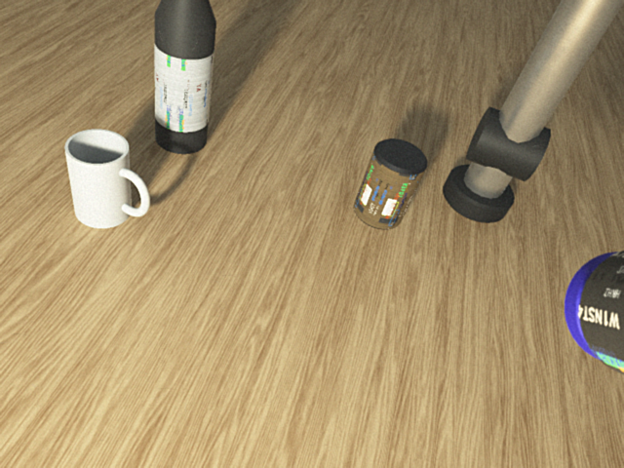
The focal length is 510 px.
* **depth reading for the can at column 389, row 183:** 665 mm
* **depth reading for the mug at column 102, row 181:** 571 mm
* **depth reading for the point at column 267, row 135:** 827 mm
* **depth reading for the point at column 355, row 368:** 561 mm
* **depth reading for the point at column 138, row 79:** 858 mm
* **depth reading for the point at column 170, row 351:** 528 mm
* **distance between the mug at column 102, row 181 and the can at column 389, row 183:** 348 mm
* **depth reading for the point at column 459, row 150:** 919 mm
